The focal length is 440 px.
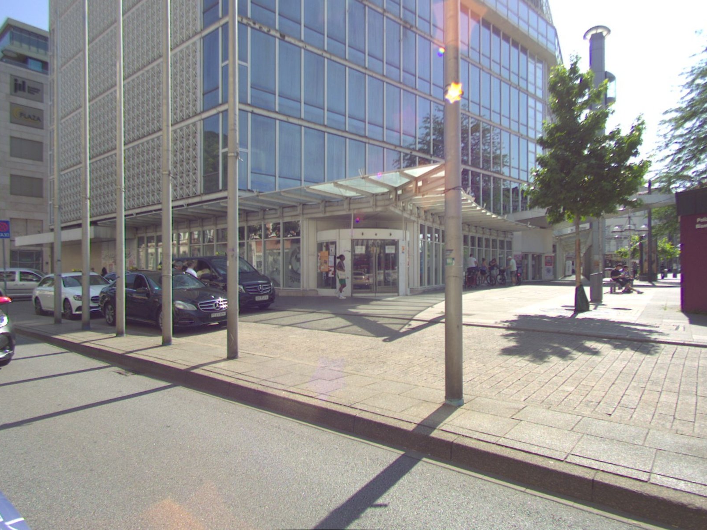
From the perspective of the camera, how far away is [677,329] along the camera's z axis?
29.7 ft

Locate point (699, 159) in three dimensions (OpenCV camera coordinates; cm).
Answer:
(2922, -872, 3907)

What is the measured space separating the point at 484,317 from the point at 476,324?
3.43ft

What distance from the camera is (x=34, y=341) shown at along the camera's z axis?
983 centimetres

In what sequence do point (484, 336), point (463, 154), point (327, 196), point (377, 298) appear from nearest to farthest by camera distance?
point (463, 154) < point (484, 336) < point (327, 196) < point (377, 298)

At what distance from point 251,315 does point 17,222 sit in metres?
51.5

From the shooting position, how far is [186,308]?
9.76m

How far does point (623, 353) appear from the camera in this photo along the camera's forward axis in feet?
23.7

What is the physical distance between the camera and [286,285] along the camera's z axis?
66.4 feet

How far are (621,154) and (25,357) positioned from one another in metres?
14.1

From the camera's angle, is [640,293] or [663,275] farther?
[663,275]

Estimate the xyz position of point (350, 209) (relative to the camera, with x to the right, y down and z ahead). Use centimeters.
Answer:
(-14, -214, 1760)

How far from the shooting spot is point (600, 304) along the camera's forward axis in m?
15.0

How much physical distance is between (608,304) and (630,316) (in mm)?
3740

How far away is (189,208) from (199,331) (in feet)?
38.3

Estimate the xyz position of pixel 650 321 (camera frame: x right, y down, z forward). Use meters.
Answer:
(6.67, 1.25, 10.35)

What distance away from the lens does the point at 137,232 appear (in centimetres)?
2885

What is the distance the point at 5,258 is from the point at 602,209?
193 ft

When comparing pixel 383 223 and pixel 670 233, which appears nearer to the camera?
pixel 383 223

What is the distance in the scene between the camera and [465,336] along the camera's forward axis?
883 centimetres

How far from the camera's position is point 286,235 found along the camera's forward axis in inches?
792

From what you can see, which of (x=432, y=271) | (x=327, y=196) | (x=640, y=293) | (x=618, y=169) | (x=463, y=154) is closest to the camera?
(x=463, y=154)

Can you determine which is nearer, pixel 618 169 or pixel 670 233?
pixel 618 169
